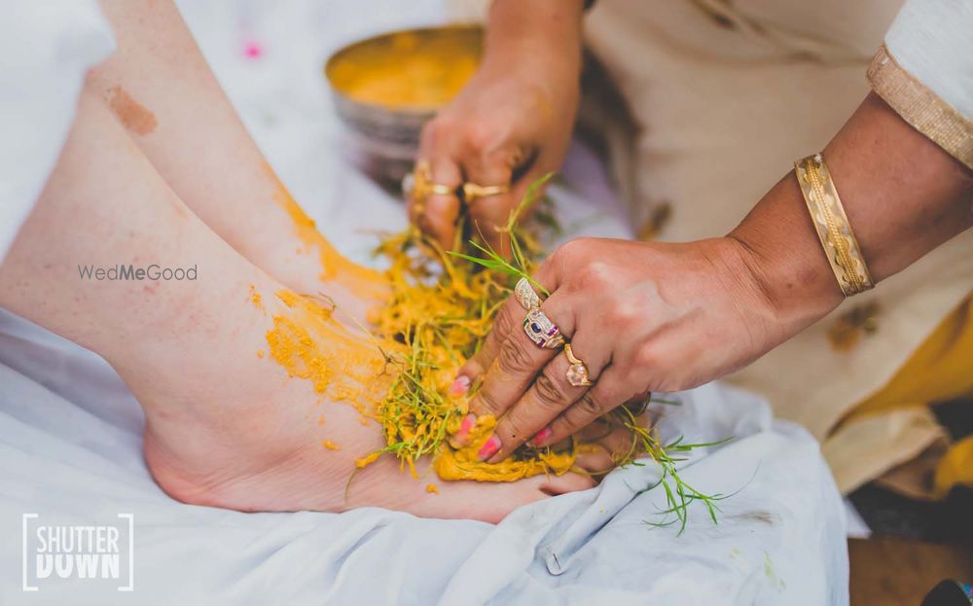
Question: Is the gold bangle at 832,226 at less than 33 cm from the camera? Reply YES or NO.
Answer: NO

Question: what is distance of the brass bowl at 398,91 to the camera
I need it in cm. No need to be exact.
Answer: 74 cm

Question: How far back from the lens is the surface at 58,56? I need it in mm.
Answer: 359 mm

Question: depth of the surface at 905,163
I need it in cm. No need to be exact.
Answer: 41 cm

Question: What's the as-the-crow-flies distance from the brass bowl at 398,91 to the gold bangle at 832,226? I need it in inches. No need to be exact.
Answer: 16 in

